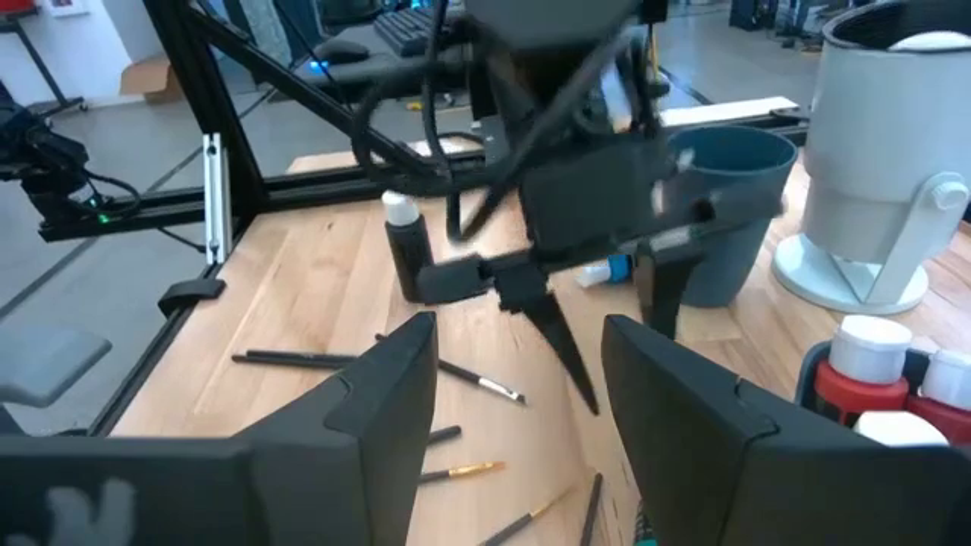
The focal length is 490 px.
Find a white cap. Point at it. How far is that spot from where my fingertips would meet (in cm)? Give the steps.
Where the fingertips would meet: at (529, 359), depth ≈ 10.9 cm
White cap: at (945, 387), depth ≈ 20.2 cm
Ahead = object depth − fingertip depth = 20.2 − 10.9 = 9.3 cm
Right of the fingertips ≈ 18.2 cm
Down from the fingertips ≈ 2.8 cm
Distance = √(ahead² + right² + down²) = √(9.3² + 18.2² + 2.8²) = 20.6 cm
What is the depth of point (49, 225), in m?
0.617
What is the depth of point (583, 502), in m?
0.273
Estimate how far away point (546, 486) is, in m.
0.284
